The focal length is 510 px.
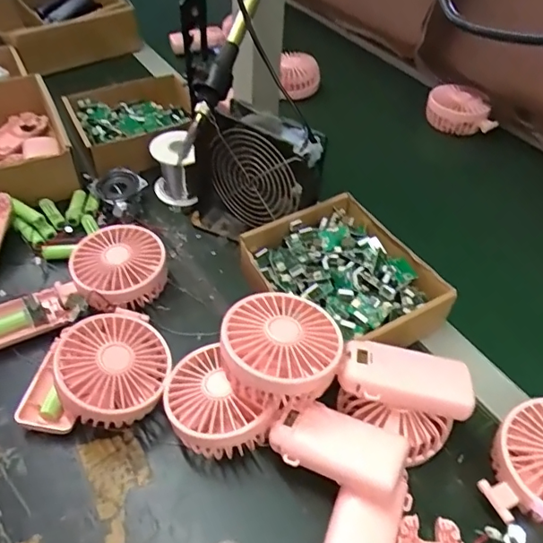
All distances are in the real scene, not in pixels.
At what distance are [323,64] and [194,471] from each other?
629mm

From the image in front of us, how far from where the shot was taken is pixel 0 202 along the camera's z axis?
528 millimetres

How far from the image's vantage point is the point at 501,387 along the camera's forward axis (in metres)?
0.460

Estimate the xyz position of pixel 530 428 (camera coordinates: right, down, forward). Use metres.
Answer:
(0.192, 0.117, 0.376)

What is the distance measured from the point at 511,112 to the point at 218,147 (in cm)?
44.0

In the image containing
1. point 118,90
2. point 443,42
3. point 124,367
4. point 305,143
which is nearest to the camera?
point 124,367

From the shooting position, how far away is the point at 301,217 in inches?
20.21

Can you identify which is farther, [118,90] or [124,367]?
[118,90]

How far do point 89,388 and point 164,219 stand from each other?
0.247 meters

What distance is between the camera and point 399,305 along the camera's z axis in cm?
45.3

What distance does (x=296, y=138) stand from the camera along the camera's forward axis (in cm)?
49.1

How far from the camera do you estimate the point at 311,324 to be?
383mm

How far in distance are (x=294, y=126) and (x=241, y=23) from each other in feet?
0.338

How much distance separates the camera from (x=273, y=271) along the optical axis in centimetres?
47.9

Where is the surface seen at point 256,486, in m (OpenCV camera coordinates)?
(-0.011, 0.162, 0.383)

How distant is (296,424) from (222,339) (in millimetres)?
82

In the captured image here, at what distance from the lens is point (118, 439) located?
1.328 ft

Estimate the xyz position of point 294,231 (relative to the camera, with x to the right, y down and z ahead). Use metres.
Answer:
(0.023, -0.040, 0.515)

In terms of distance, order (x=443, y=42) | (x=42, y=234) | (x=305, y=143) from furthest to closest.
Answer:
1. (x=443, y=42)
2. (x=42, y=234)
3. (x=305, y=143)

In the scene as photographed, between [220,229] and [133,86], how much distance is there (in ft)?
0.842

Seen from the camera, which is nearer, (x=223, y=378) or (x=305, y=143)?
(x=223, y=378)

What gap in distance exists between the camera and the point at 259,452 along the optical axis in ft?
1.287

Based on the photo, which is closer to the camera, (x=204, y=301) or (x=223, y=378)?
(x=223, y=378)
